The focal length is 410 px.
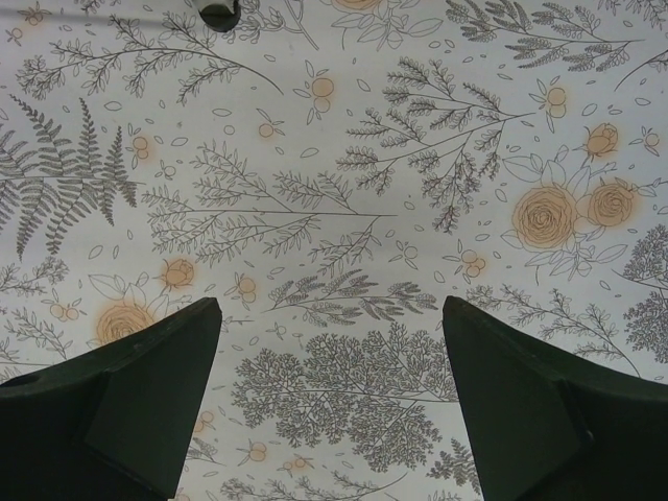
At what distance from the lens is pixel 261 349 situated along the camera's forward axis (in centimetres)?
27.1

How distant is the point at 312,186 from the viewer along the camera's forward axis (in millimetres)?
253

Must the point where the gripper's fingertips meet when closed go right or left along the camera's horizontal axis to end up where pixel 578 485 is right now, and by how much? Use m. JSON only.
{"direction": "right", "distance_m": 0.043}

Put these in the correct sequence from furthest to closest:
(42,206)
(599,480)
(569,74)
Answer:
(42,206), (569,74), (599,480)

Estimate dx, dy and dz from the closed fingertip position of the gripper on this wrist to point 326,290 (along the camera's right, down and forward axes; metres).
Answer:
(-0.004, 0.004, 0.114)

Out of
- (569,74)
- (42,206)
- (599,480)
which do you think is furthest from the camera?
(42,206)

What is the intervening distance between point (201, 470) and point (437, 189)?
0.250 metres

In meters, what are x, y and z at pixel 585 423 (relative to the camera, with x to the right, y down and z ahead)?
(0.040, 0.027, 0.065)

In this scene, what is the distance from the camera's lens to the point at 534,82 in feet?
0.787

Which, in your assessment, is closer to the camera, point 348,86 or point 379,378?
point 348,86

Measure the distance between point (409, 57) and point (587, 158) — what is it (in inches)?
4.85

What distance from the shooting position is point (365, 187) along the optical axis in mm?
252

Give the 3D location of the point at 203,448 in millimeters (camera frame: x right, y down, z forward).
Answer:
(-92, 135, 284)

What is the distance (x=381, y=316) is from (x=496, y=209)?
9.8cm

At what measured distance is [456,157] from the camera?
9.76 inches

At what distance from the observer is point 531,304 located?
10.29 inches

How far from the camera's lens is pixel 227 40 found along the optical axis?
0.788 feet

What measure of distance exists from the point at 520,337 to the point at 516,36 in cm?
20.8

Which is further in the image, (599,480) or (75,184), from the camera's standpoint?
(75,184)

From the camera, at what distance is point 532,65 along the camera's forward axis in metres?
0.238

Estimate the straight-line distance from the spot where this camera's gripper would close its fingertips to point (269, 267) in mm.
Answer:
120

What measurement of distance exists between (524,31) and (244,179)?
0.186 meters

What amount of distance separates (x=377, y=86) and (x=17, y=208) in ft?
0.786

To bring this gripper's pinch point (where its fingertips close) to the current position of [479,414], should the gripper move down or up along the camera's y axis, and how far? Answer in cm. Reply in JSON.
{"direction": "down", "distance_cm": 2.5}

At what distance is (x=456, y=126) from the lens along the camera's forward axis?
9.65 inches

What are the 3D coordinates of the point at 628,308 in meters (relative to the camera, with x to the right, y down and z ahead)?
(0.189, 0.034, 0.260)
